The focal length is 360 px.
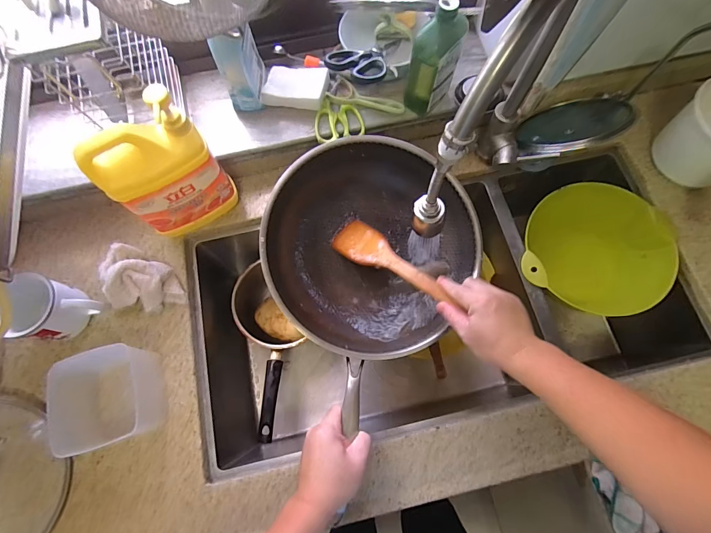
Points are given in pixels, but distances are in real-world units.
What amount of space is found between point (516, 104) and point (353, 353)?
0.460m

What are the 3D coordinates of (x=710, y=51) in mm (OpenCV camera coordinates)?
(639, -388, 649)

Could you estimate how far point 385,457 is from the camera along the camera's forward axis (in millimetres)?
522

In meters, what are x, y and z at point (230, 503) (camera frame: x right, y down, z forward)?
(-0.175, 0.331, 0.506)

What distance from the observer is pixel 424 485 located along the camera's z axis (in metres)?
0.508

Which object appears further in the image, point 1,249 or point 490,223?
point 490,223

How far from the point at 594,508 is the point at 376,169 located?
1.982 ft

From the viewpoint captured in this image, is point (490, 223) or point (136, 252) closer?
point (136, 252)

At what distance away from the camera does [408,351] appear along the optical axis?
0.529 meters

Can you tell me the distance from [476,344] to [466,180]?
1.175 feet

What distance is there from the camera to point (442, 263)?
596mm

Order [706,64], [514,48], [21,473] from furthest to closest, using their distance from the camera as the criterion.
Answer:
[706,64], [21,473], [514,48]

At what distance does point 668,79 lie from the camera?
27.10 inches

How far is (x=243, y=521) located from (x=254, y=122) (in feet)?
2.007

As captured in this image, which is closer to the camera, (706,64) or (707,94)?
(707,94)

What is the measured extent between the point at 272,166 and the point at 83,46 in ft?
1.005

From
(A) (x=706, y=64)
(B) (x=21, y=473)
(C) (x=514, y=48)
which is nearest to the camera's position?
(C) (x=514, y=48)

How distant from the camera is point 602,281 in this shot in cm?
68.3

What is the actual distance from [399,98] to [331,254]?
295mm

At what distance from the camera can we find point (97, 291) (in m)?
0.613

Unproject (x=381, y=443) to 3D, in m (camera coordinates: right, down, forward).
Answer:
(0.038, 0.259, 0.527)

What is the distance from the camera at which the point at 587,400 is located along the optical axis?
34.3 centimetres

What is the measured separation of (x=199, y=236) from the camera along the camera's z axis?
65.2 cm
